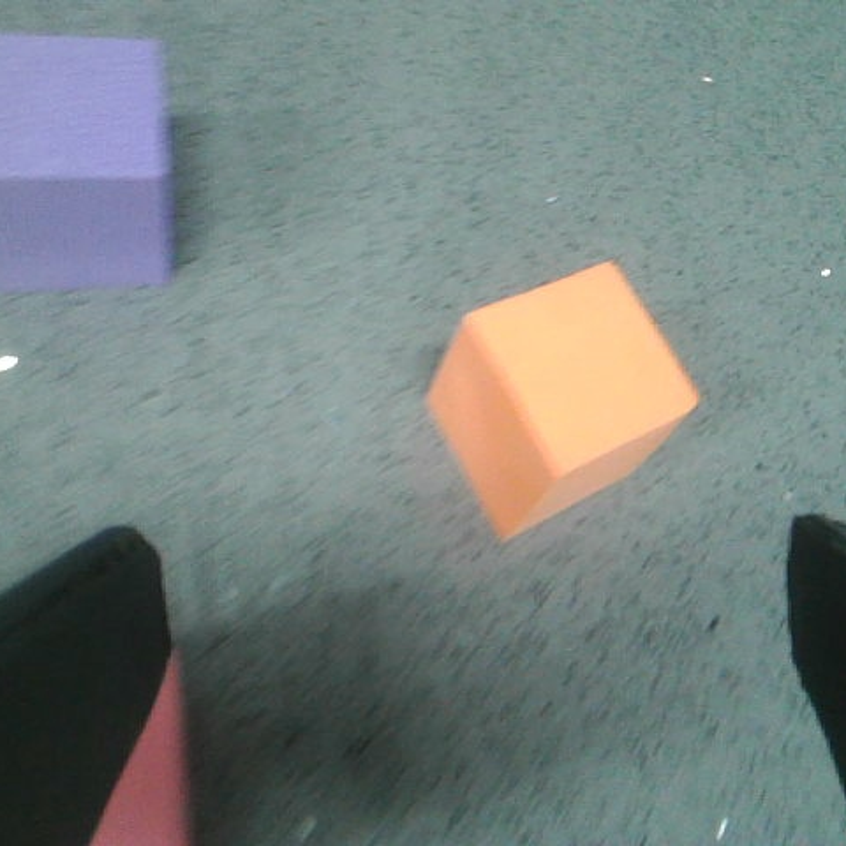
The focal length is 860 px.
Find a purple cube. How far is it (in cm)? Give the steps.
Pixel: (59, 154)
Edges: (59, 37), (59, 288)
Apparent size = 288 - 37 = 251 px
Actual size ≈ 8.2 cm
Distance = focal length * actual size / apparent size = 860 * 8.2 / 251 = 28.1 cm
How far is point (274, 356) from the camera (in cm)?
31.5
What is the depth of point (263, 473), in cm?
29.3
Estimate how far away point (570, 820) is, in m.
0.266
